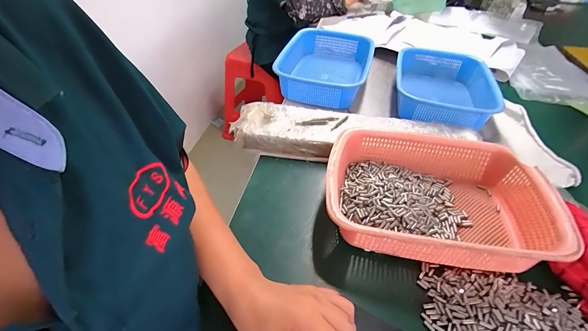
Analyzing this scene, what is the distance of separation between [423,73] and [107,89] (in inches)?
30.21

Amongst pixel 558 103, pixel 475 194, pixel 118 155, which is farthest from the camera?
pixel 558 103

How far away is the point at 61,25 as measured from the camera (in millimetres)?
195

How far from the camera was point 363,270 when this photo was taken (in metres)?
0.396

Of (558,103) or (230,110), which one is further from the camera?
(230,110)

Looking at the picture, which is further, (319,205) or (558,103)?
(558,103)

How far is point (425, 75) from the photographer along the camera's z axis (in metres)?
0.788

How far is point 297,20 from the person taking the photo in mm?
1129

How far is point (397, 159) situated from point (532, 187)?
0.189m

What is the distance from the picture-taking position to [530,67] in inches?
34.74

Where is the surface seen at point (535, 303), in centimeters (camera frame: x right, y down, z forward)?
(28.2, 16.1, 34.9)

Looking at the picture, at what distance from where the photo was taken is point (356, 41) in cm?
78.5

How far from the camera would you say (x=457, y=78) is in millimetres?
769

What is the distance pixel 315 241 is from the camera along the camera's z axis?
1.399ft

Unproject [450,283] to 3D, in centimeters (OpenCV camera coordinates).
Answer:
(19.4, 14.7, 37.0)

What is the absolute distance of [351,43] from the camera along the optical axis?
0.792 m

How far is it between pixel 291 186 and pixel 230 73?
3.857 feet

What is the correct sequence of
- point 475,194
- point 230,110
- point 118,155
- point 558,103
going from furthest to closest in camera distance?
point 230,110
point 558,103
point 475,194
point 118,155

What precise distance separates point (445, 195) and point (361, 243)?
0.190 meters

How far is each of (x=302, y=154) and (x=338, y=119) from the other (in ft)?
0.332

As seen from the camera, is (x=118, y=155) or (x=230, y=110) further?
(x=230, y=110)

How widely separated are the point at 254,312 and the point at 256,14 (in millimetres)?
1295

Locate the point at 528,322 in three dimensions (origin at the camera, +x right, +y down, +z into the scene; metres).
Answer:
(0.256, 0.171, 0.326)
